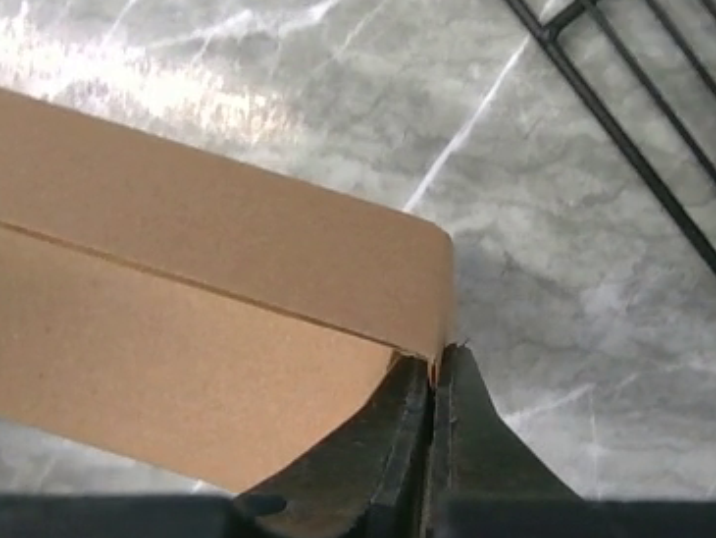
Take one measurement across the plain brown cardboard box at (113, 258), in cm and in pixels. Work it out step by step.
True size ≈ 7.1 cm
Edges: (59, 434), (151, 136)
Size in the image = √((151 - 59)² + (434 - 136)²) = 312 px
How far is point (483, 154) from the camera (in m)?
0.25
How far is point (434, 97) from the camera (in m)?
0.24
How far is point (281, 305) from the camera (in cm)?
14.3
